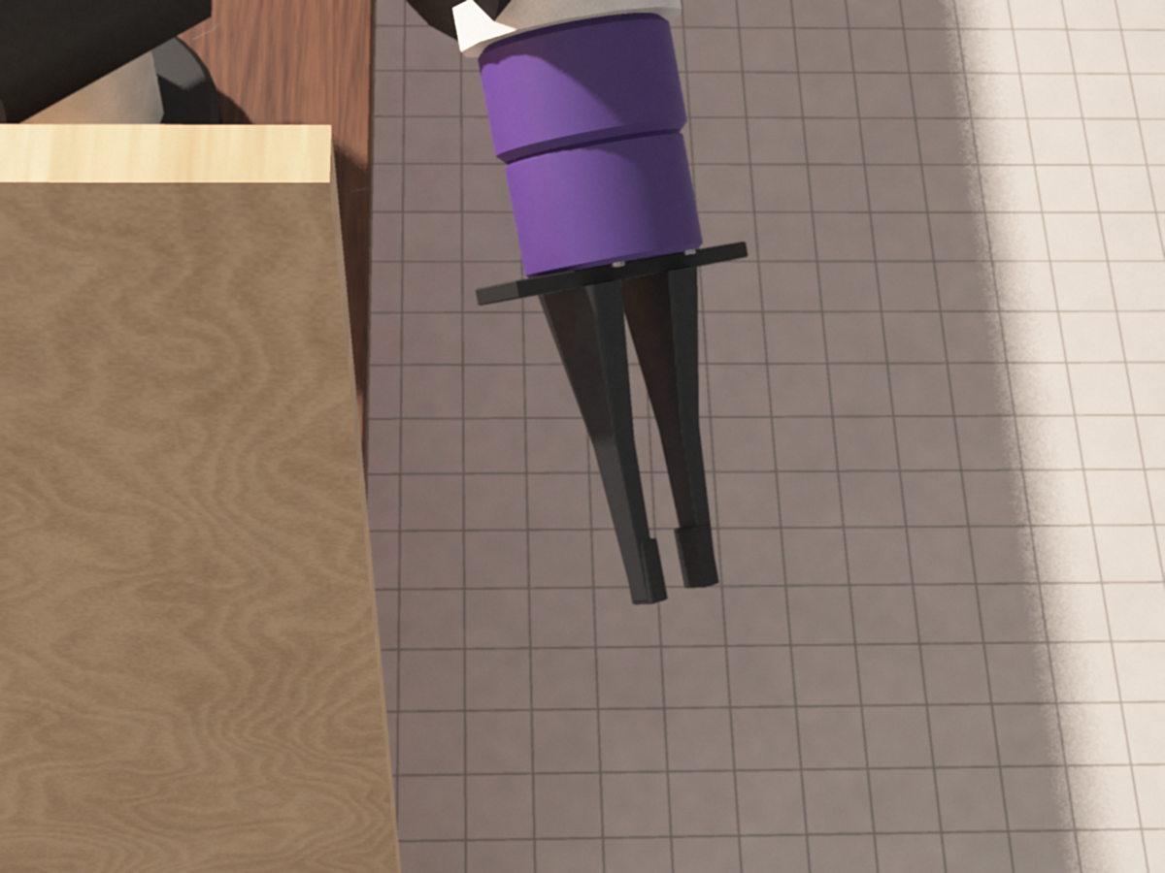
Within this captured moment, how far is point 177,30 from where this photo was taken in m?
1.010

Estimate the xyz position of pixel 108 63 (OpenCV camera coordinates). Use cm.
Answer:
(-22.2, -17.5, 99.2)

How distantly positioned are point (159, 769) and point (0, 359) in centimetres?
39.6

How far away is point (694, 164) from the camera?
2.037m

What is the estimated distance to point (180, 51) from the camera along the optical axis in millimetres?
1112

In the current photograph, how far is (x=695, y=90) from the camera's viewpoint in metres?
2.079

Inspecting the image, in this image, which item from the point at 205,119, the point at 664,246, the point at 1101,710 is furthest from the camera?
the point at 1101,710

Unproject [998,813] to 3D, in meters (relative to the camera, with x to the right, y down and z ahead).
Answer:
(0.342, 0.310, 1.743)

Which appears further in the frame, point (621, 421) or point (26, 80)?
point (26, 80)

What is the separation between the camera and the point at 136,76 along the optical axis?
3.398 feet

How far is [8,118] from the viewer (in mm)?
975

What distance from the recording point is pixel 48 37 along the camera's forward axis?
0.955m

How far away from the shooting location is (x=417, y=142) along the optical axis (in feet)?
6.673

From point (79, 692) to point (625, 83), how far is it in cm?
39.8

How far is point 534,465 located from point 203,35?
77.2 cm

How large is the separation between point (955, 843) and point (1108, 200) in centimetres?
67.1

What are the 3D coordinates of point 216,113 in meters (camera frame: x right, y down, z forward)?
(-0.189, -0.168, 1.098)

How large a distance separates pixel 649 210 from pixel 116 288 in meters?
0.186

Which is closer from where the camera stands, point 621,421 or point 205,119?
point 621,421

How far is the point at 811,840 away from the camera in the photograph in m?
1.725

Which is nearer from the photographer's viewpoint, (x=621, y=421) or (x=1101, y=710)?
(x=621, y=421)

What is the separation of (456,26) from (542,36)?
40mm

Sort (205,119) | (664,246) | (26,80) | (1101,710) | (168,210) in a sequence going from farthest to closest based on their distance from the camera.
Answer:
1. (1101,710)
2. (205,119)
3. (26,80)
4. (664,246)
5. (168,210)
